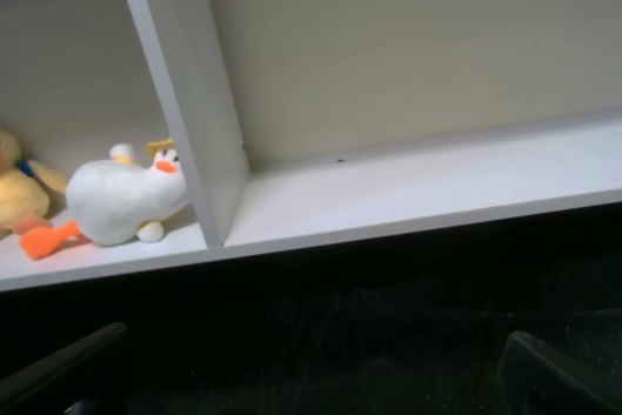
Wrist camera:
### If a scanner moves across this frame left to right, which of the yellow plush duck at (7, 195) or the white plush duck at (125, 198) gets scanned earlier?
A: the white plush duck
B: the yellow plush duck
B: the yellow plush duck

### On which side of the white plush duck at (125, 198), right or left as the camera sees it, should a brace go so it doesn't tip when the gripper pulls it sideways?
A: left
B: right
B: right

